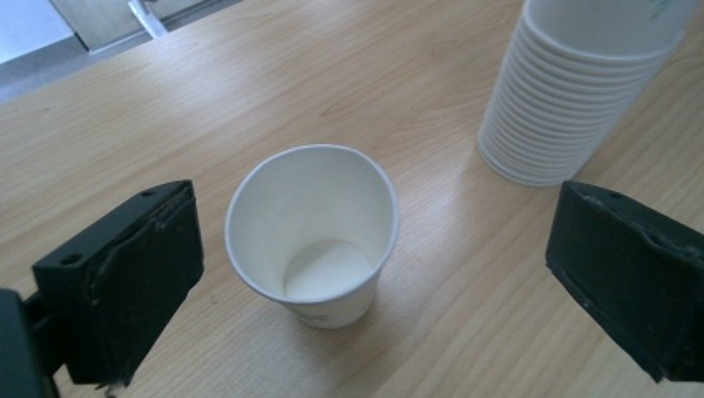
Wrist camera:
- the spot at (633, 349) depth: 0.068 meters
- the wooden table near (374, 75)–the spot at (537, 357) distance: 0.245 meters
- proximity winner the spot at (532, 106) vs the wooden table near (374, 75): The spot at (532, 106)
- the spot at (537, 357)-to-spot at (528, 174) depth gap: 0.051 meters
